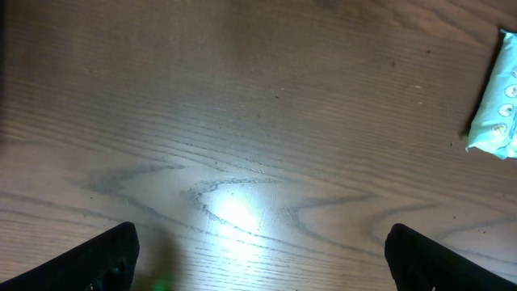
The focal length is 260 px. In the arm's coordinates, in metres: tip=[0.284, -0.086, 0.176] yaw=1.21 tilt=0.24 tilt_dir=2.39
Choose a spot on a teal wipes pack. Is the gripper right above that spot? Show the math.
Teal wipes pack: pixel (493, 137)
Spot straight below the gripper: (243, 137)
Gap right in the picture ≈ 0.265 m
Gap up in the picture ≈ 0.004 m
Picture right, in the arm's axes = (cos(yaw), sin(yaw)) = (cos(1.21), sin(1.21)) = (0.353, 0.936)
Picture up, in the arm's axes = (-sin(yaw), cos(yaw)) = (-0.936, 0.353)
Move = gap right * picture right + gap up * picture up = 0.265 * (0.353, 0.936) + 0.004 * (-0.936, 0.353) = (0.090, 0.249) m
Goal = tip + move = (0.284, -0.086) + (0.090, 0.249) = (0.374, 0.163) m
Distance to move = sqrt(0.090^2 + 0.249^2) = 0.265 m
Lined up (within 0.02 m)? 0.265 >= 0.02, so no
